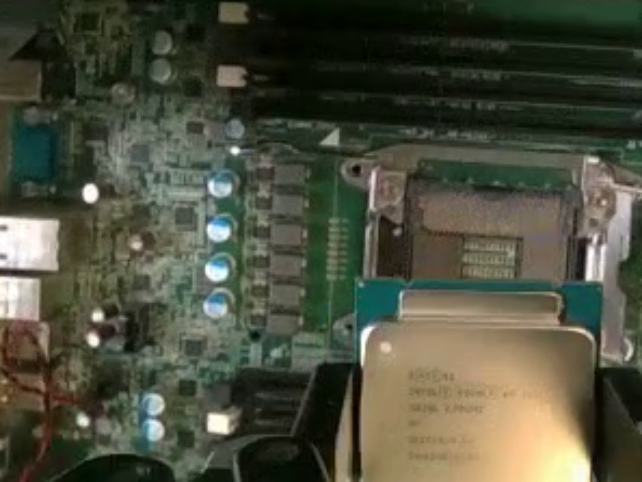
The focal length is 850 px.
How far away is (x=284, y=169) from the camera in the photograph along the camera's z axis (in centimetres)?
29.3

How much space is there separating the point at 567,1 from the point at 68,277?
0.649 feet

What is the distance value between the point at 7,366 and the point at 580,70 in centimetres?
21.7

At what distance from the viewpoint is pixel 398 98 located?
0.289 m

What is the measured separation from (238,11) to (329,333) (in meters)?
0.115

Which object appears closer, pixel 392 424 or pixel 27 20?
pixel 392 424

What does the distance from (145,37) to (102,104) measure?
28 millimetres

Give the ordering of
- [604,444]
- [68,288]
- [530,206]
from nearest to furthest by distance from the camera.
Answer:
[604,444] → [530,206] → [68,288]

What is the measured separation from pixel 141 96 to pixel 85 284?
2.78 inches

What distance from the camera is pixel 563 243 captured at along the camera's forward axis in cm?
28.4

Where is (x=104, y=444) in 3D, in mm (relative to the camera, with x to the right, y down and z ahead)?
(-77, 73, 326)

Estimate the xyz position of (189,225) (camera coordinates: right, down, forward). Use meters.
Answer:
(-0.046, -0.006, 0.308)

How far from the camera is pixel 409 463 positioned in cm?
14.6

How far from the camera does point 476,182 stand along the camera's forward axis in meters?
0.289

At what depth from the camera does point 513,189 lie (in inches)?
11.26

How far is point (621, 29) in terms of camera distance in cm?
27.3

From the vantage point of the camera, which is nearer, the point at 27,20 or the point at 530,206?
the point at 27,20

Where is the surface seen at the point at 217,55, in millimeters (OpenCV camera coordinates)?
(-34, -62, 285)

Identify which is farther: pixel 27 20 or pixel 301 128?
pixel 301 128

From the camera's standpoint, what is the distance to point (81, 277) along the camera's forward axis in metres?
0.317

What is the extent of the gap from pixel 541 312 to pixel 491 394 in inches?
0.65

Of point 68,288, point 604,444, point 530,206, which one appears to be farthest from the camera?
point 68,288

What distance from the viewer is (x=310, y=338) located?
1.012 ft
